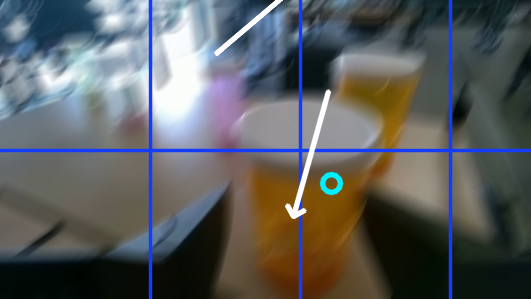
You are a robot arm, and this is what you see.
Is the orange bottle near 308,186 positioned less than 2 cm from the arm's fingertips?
No.
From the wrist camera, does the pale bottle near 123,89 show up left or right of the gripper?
left
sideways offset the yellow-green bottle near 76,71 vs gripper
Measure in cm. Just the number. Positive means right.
-20.6
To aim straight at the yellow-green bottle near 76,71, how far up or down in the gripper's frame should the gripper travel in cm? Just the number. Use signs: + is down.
-3.7
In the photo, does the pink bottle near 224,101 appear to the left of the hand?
Yes.
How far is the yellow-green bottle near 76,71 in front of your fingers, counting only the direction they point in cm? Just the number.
18.1
